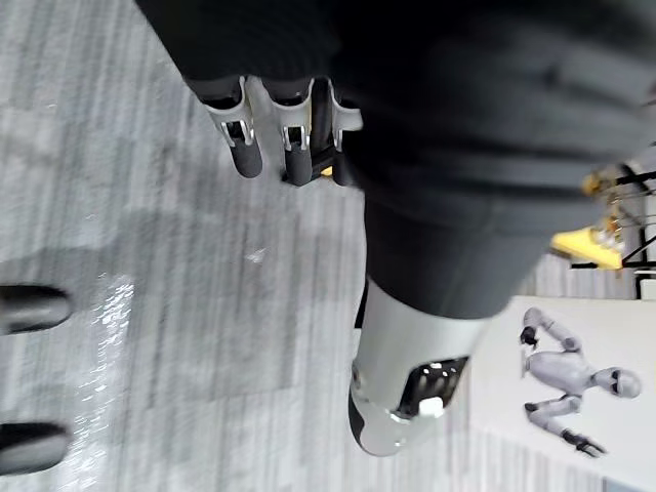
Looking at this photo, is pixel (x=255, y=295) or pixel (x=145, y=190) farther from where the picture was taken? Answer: pixel (x=255, y=295)
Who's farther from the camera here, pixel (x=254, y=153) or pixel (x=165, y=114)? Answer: pixel (x=165, y=114)
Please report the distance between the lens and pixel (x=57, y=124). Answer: roughly 494 millimetres
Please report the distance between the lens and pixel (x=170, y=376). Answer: roughly 551 millimetres
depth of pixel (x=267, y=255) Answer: roughly 663 millimetres
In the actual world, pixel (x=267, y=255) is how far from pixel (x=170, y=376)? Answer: roughly 284 millimetres
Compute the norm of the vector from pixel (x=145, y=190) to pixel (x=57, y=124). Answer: roughly 154 millimetres
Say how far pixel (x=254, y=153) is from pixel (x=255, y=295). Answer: roughly 513 millimetres
